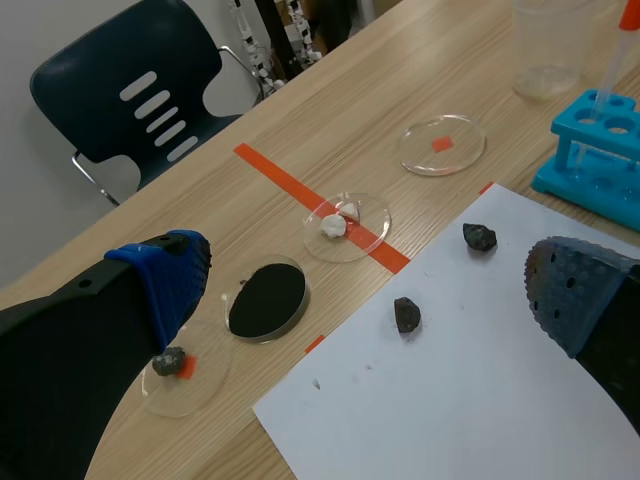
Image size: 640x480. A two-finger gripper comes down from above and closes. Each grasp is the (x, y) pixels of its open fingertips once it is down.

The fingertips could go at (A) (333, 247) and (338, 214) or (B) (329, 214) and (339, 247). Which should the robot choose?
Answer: B

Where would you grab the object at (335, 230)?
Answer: [[319, 217], [353, 242]]

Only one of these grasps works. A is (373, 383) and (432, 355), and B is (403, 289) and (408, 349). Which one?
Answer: B

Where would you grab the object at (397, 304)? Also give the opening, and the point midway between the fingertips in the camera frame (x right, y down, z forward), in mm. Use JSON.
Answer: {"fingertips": [[384, 320], [434, 314]], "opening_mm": 39, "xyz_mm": [67, 55, 311]}

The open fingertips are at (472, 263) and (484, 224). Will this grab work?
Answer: Yes

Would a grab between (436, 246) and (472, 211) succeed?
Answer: No

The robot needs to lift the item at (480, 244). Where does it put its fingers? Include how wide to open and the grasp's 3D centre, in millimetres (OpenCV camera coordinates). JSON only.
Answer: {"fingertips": [[458, 259], [494, 222]], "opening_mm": 49, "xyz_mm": [131, -6, 335]}

